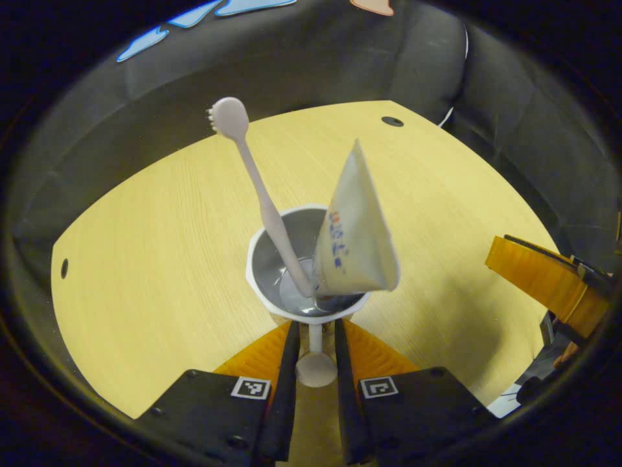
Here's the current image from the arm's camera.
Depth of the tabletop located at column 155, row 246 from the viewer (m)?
0.243

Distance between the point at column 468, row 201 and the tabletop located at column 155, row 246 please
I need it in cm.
52.9

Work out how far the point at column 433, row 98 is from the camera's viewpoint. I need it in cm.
43.4

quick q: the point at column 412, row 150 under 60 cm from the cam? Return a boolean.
true

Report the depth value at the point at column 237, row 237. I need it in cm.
25.7

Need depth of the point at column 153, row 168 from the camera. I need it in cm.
33.7

